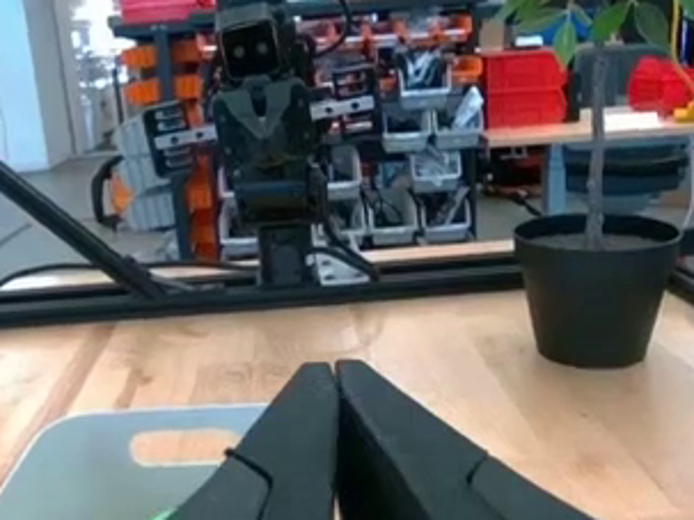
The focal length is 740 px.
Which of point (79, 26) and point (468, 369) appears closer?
point (468, 369)

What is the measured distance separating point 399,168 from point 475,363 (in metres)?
1.873

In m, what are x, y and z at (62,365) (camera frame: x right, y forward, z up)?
(-0.252, 0.632, -0.094)

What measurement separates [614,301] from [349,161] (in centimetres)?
189.2

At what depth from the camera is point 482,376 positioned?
0.583 metres

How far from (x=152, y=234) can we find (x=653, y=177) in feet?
6.518

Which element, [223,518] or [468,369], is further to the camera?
[468,369]

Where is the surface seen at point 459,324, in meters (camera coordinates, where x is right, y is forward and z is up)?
(0.100, 0.690, -0.058)

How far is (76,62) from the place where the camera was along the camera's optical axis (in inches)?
199.54

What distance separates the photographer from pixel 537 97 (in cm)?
250.3

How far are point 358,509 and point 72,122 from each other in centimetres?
556.7

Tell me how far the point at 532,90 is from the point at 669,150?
2.399 feet

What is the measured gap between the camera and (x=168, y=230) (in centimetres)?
295.0

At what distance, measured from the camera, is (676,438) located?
485 millimetres

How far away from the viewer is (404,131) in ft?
7.824

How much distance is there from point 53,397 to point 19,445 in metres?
0.078

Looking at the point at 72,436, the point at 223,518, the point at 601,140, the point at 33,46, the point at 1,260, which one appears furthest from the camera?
the point at 33,46

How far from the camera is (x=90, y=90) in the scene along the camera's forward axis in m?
5.107

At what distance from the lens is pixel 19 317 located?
72.7cm

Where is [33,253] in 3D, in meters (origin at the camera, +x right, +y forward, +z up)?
(-1.479, 3.342, 0.033)

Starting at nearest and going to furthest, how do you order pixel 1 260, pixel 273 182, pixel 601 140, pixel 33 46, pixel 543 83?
1. pixel 601 140
2. pixel 273 182
3. pixel 543 83
4. pixel 1 260
5. pixel 33 46

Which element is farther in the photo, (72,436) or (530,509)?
(72,436)

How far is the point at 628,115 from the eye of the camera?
2.600m
